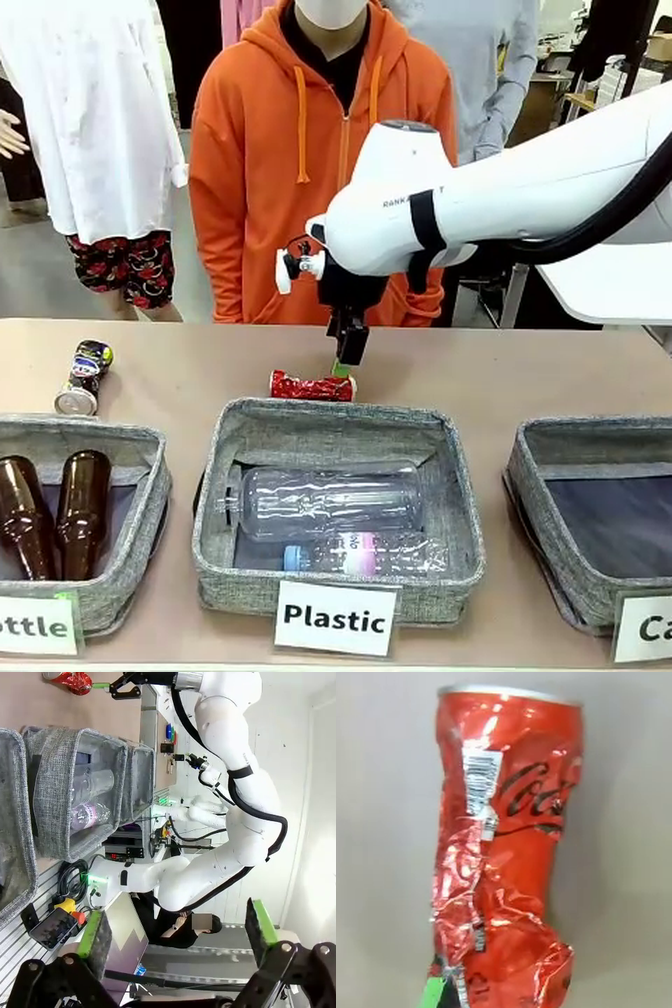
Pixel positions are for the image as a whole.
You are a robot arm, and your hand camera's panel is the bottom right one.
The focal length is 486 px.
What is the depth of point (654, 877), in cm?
20.3
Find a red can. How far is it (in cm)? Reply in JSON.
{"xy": [499, 888], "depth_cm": 15.8}
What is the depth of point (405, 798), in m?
0.19
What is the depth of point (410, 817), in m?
0.19
